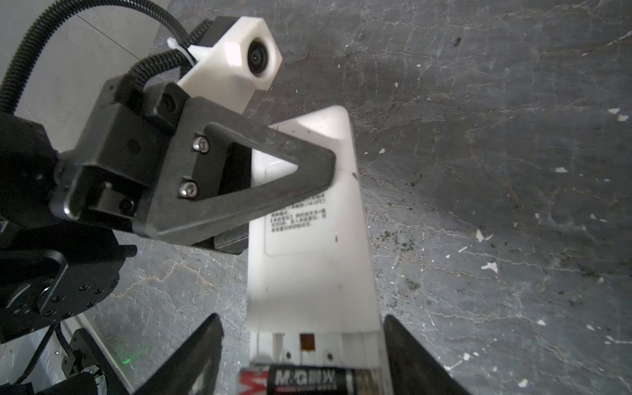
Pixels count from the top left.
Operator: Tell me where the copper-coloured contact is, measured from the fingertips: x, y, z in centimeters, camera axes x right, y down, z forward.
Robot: [0.2, -0.2, -1.5]
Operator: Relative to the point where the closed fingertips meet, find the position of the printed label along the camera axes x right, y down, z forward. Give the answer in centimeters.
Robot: [-0.1, -4.2, -0.2]
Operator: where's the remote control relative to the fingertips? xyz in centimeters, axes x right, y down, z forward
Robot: [0.3, -2.3, -1.0]
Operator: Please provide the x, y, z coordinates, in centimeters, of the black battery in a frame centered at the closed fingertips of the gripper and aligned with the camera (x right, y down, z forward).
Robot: [0.3, 0.7, -1.9]
